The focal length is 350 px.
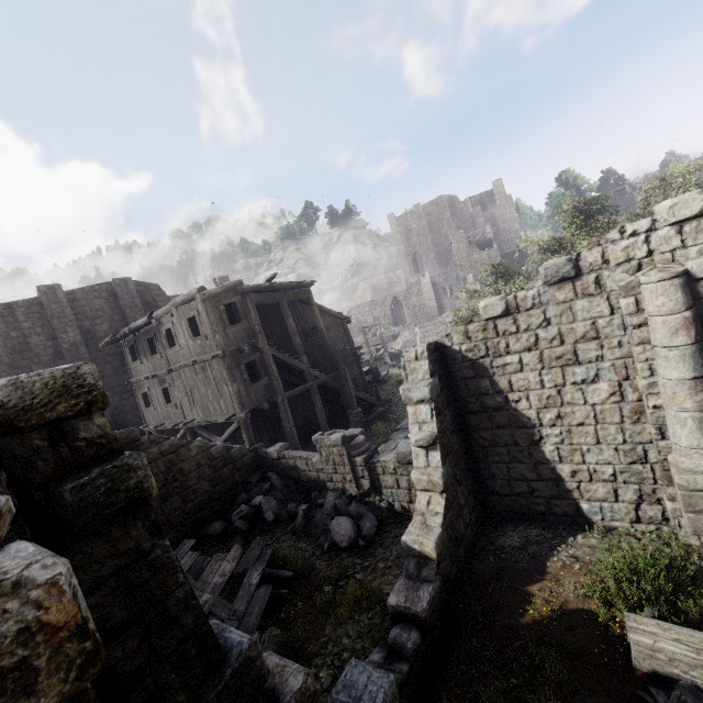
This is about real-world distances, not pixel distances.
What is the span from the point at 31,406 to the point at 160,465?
10.6m

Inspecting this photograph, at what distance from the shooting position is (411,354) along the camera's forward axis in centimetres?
897

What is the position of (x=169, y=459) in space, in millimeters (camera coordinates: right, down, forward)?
(-6340, 3773, 12258)

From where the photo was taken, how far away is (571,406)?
26.5ft

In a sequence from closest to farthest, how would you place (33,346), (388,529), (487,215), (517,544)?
(517,544), (388,529), (33,346), (487,215)

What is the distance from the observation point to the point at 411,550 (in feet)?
24.4

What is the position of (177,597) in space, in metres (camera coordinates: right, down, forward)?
(-1.66, 2.34, 3.35)

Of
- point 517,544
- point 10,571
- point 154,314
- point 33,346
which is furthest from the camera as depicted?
point 33,346

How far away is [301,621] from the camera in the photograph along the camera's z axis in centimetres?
793

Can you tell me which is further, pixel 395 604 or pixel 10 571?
pixel 395 604

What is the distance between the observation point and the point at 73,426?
9.82ft

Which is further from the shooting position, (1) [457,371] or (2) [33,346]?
(2) [33,346]

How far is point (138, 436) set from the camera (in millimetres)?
11562

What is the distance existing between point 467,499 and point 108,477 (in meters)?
8.29

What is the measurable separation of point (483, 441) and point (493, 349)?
8.32ft

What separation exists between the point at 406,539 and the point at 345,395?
44.6ft

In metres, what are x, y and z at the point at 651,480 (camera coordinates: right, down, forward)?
(6.46, 2.78, 7.56)

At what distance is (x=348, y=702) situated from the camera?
16.9ft

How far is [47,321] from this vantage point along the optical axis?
23516mm

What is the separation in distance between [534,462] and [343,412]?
15916mm

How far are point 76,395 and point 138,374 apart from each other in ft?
64.7

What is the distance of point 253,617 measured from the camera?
822 centimetres
